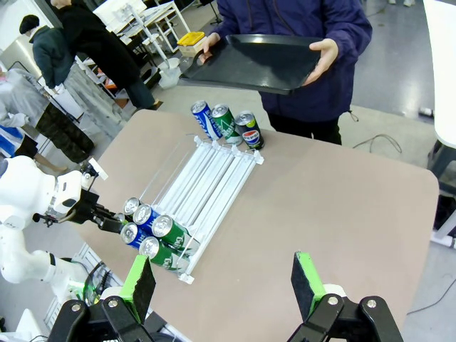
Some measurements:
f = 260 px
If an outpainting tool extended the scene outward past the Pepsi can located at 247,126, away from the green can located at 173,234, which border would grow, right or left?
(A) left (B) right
B

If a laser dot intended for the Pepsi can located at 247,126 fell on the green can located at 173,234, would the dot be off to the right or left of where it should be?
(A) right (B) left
B

